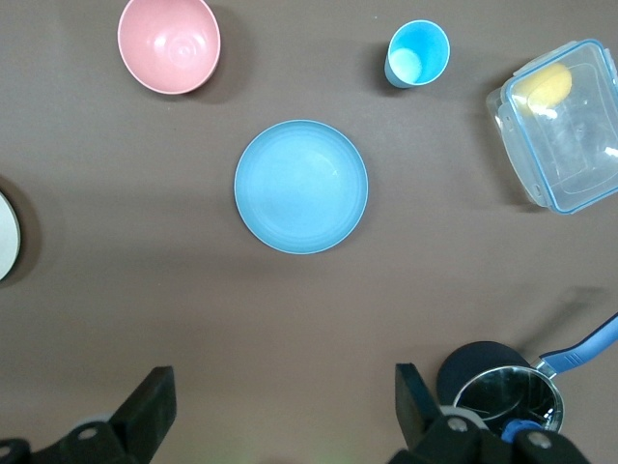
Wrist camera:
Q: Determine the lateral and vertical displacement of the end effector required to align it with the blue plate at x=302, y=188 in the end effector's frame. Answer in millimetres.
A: right by 1 millimeter and up by 81 millimeters
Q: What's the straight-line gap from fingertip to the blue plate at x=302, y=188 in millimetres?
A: 433 millimeters
